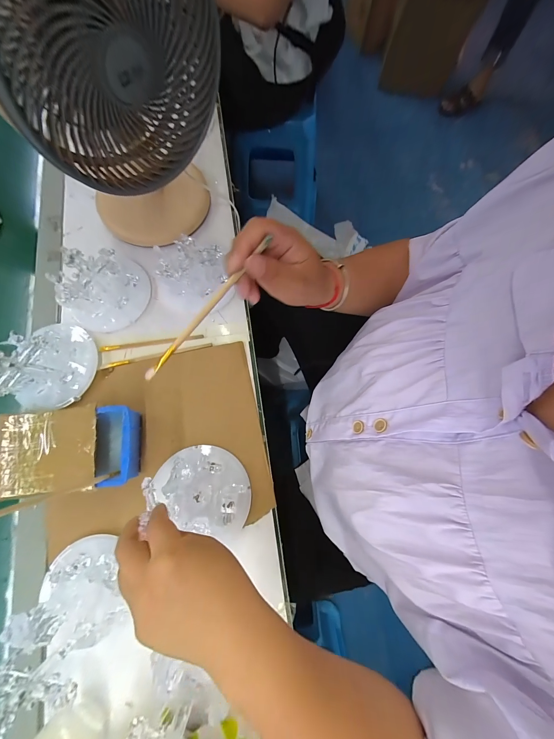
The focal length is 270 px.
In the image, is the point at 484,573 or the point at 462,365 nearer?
the point at 484,573

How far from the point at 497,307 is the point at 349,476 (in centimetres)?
18.8

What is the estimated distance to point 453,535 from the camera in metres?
0.19

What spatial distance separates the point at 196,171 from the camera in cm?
47.3

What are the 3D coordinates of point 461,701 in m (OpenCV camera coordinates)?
(0.121, 0.219, 0.181)

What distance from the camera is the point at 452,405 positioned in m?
0.21

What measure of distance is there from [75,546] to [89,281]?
34.4cm

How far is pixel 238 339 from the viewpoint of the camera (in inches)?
17.24

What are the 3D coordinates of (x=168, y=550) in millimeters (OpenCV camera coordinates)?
(-79, 132, 200)

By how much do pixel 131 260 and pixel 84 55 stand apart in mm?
247

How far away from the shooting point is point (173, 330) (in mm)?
452

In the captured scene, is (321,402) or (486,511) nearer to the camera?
(486,511)

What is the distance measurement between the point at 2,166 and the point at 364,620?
4.255 ft

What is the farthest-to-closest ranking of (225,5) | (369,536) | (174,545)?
1. (225,5)
2. (369,536)
3. (174,545)

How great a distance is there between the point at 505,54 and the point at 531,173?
2113 millimetres

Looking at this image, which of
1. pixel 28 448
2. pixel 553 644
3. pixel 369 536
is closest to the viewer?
pixel 553 644

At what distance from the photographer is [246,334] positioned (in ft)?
1.44

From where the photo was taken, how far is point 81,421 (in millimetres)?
343

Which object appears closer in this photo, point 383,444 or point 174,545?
point 174,545

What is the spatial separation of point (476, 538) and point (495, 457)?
0.05 m

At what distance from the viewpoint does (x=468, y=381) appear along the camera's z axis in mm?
208

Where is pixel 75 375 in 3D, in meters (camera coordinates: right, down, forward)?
(-0.299, 0.009, 0.407)

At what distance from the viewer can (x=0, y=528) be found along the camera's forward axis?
0.56m
